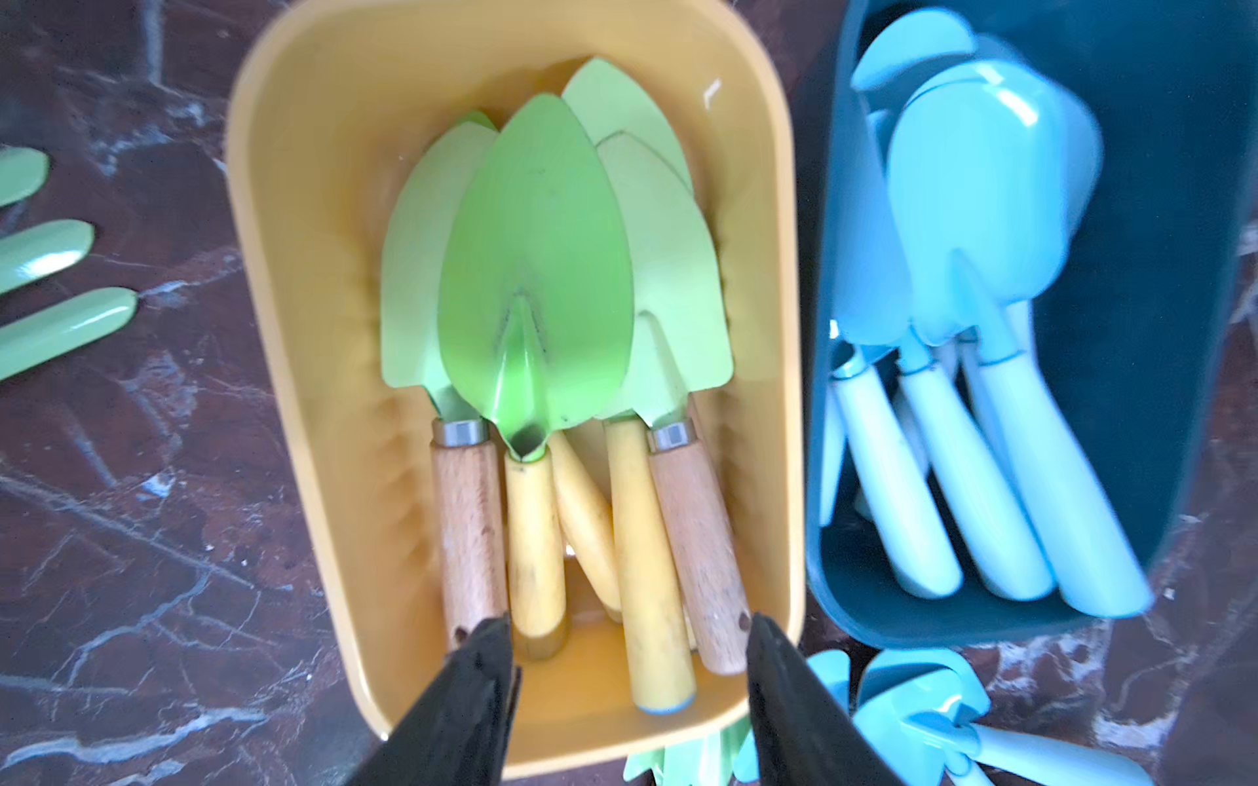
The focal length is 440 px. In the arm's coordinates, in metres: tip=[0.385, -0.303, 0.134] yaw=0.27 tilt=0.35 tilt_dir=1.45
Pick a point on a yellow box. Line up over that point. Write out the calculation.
Yellow box: at (360, 77)
Spot straight below the gripper: (596, 479)
Gap right in the image ≈ -0.076 m
Gap up in the image ≈ 0.137 m
Image right, in the arm's axes = (cos(yaw), sin(yaw)) = (cos(0.27), sin(0.27)) = (0.964, 0.267)
Image up, in the arm's axes = (-sin(yaw), cos(yaw)) = (-0.267, 0.964)
Move = gap right × image right + gap up × image up = -0.076 × (0.964, 0.267) + 0.137 × (-0.267, 0.964) = (-0.110, 0.112) m
Target = tip + move = (0.385, -0.303) + (-0.110, 0.112) = (0.275, -0.191) m
Length of the move = √((-0.110)² + 0.112²) = 0.157 m
Lined up already (within 0.02 m)? 0.157 ≥ 0.02, so no
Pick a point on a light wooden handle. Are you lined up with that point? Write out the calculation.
Light wooden handle: at (661, 669)
Spot straight below the gripper: (596, 479)
Gap right in the image ≈ 0.021 m
Gap up in the image ≈ -0.056 m
Image right, in the arm's axes = (cos(yaw), sin(yaw)) = (cos(0.27), sin(0.27)) = (0.964, 0.267)
Image up, in the arm's axes = (-sin(yaw), cos(yaw)) = (-0.267, 0.964)
Move = gap right × image right + gap up × image up = 0.021 × (0.964, 0.267) + (-0.056) × (-0.267, 0.964) = (0.035, -0.048) m
Target = tip + move = (0.385, -0.303) + (0.035, -0.048) = (0.420, -0.351) m
Length of the move = √(0.035² + (-0.048)²) = 0.059 m
Lined up (within 0.02 m)? 0.059 ≥ 0.02, so no
